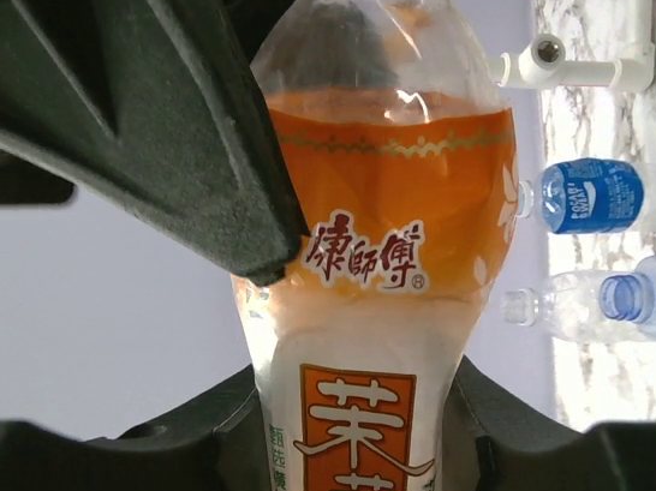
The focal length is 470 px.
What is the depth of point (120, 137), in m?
0.076
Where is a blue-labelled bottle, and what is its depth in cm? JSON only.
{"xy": [585, 195], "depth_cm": 39.2}
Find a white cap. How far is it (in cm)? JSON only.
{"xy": [519, 303], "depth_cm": 39.0}
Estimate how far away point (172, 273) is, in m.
0.682
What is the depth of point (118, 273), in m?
0.672
